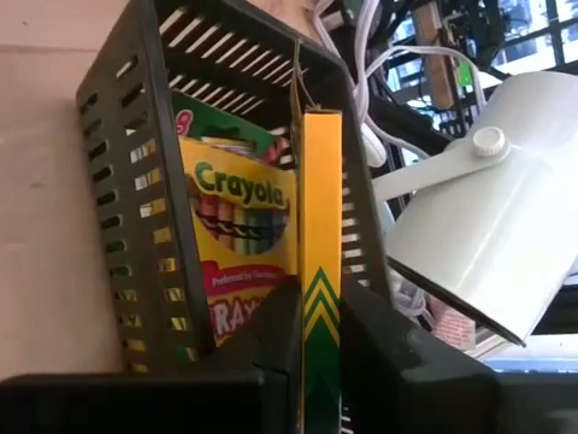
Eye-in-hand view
Input: Quick check: how far is the point at [253, 175] from the black slotted plastic tray @ [136, 206]?
Output: 2.4 inches
Input: I want to know how far the narrow crayon box @ [319, 229] is from the camera.
Output: 3.4 inches
Input: In this image, is the point at [399, 233] over 5 inches away from the camera?
Output: yes
Input: Who's closer to the camera, the black slotted plastic tray @ [136, 206] or the point at [463, 222]?
Output: the black slotted plastic tray @ [136, 206]
